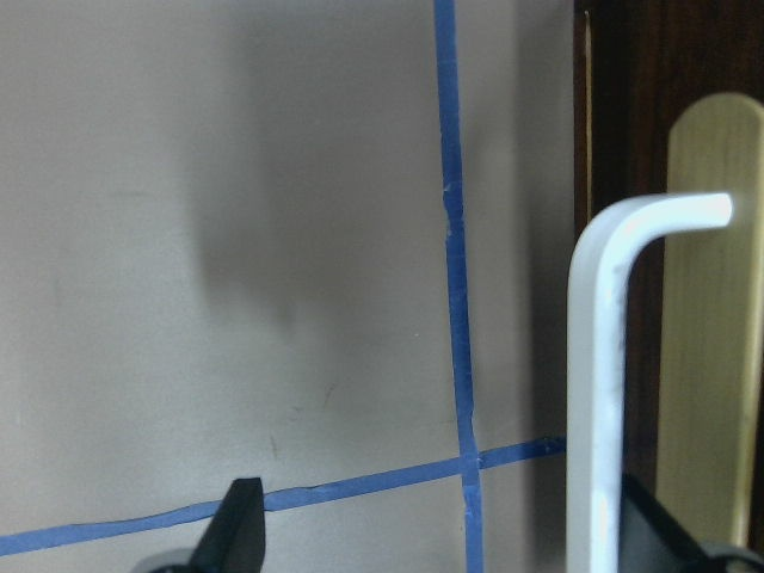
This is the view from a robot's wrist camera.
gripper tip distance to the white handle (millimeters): 85
